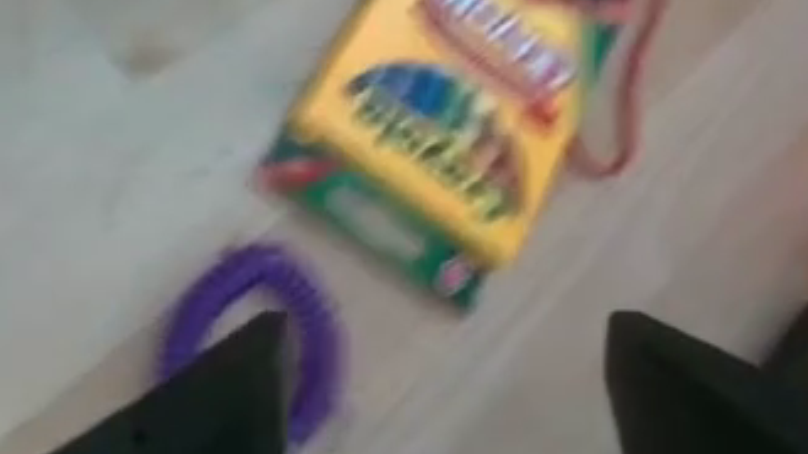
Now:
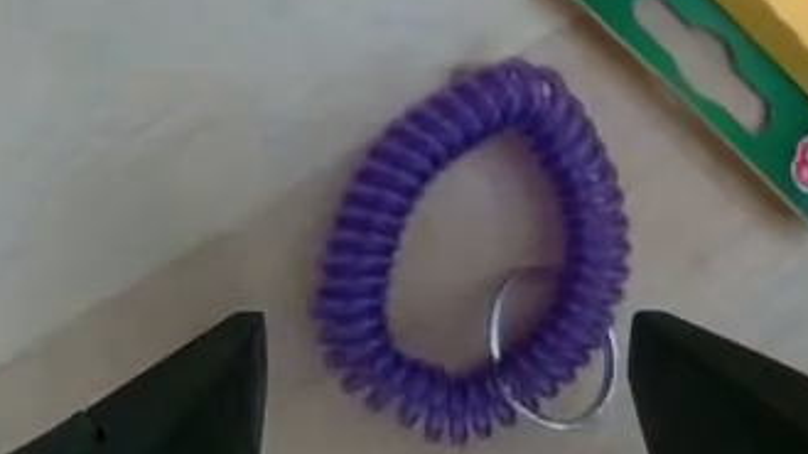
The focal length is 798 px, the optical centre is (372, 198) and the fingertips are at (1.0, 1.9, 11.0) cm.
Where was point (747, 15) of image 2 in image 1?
[395, 195]
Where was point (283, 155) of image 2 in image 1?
[119, 320]
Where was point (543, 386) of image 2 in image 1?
[305, 433]
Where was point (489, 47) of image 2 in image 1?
[243, 234]
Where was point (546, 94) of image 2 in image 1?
[277, 259]
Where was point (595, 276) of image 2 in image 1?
[333, 361]
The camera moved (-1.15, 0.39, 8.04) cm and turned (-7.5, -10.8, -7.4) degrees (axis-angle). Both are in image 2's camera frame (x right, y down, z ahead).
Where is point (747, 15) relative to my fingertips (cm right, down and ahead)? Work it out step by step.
Same point in image 1: (395, 195)
Lens distortion: small
With the camera's turn undone = (395, 195) rotated by (7.5, 10.8, 7.4) degrees = (556, 102)
Parallax in x = 556 - 747 = -191 px
Pixels from centre = 556 - 372 = 184 px
Depth = (focal length * move right - pixels from centre * move ahead) / parallax = (798 * (-1.15) - 184 * 8.04) / (-191) = (-917.7 - 1479.36) / (-191) = -2397.06 / (-191) = 12.6 cm
Right of the camera = (x - centre x) * depth / focal length = (747 - 372) * 12.6 / 798 = 5.9 cm
Down from the camera = (y - centre y) * depth / focal length = (15 - 198) * 12.6 / 798 = -2.9 cm
From the fingertips = (right, down, depth) - fingertips = (5.9, -2.9, 12.6) - (1.0, 1.9, 11.0) = (4.9, -4.8, 1.6) cm
Between the fingers? no
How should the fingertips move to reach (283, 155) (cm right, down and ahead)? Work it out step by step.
Same point in image 1: (119, 320)
Lens distortion: small
With the camera's turn undone = (119, 320) rotated by (7.5, 10.8, 7.4) degrees = (272, 189)
Parallax in y = 189 - 155 = 34 px
Pixels from centre = 189 - 198 = -9 px
Depth = (focal length * move down - pixels from centre * move ahead) / parallax = (798 * 0.39 - (-9) * 8.04) / 34 = (311.22 - (-72.36)) / 34 = 383.58 / 34 = 11.3 cm
Right of the camera = (x - centre x) * depth / focal length = (283 - 372) * 11.3 / 798 = -1.3 cm
Down from the camera = (y - centre y) * depth / focal length = (155 - 198) * 11.3 / 798 = -0.6 cm
From the fingertips = (right, down, depth) - fingertips = (-1.3, -0.6, 11.3) - (1.0, 1.9, 11.0) = (-2.3, -2.5, 0.3) cm
Between the fingers? no
